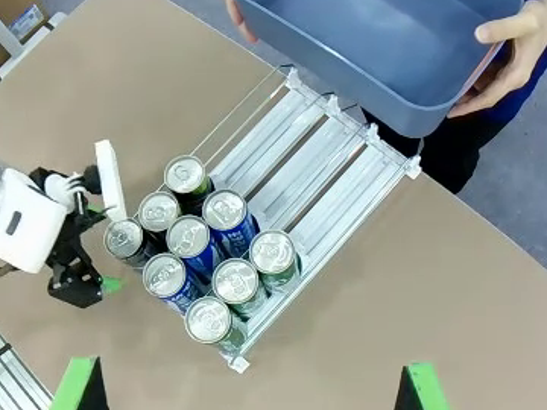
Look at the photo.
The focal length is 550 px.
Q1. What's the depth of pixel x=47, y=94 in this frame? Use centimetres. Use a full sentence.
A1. Pixel x=47, y=94 lies at roughly 88.6 cm from the camera.

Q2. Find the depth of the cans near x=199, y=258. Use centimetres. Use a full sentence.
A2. The depth of the cans near x=199, y=258 is 62.1 cm.

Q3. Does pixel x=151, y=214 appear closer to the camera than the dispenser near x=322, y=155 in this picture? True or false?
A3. True.

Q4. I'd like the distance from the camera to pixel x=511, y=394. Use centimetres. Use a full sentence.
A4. Seen from the camera, pixel x=511, y=394 lies at a depth of 65.4 cm.

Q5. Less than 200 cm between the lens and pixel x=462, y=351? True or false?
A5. True.

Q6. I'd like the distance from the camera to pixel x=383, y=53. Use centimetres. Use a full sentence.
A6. In this image, the depth of pixel x=383, y=53 is roughly 58.8 cm.

